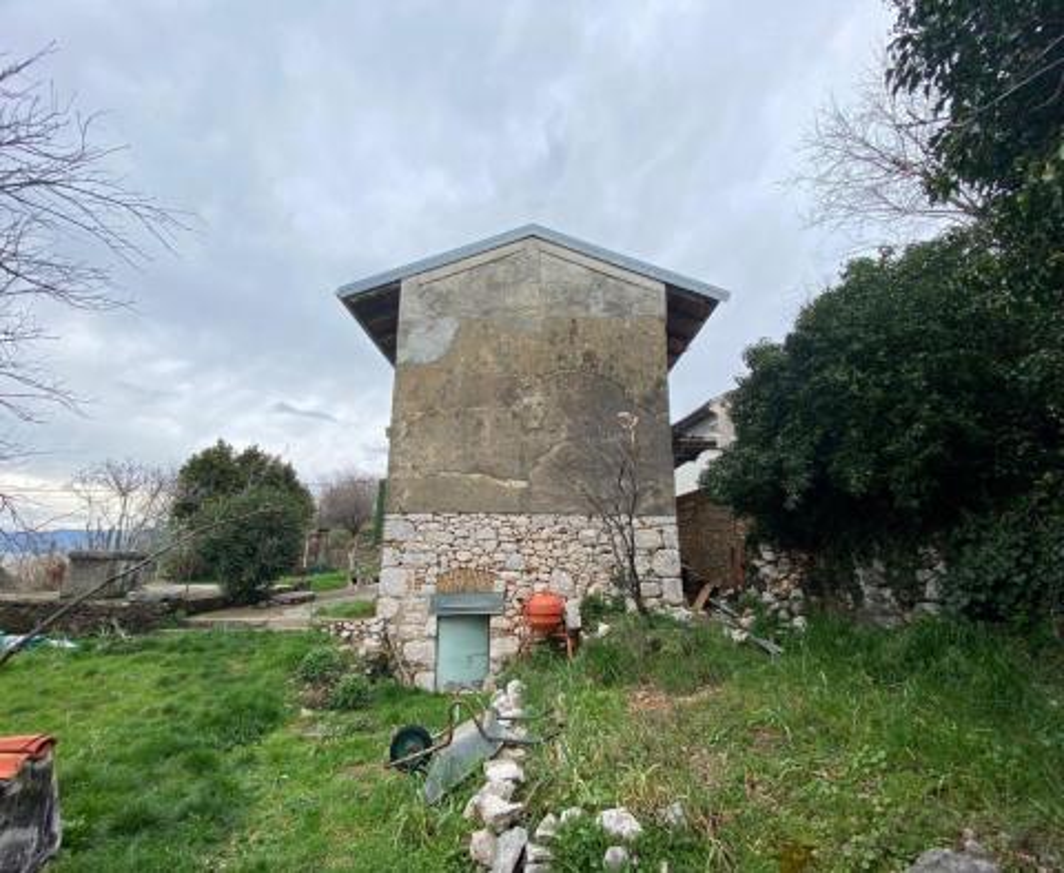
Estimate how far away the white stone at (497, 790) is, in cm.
423.8
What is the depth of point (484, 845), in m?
3.834
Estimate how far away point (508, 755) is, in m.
4.848
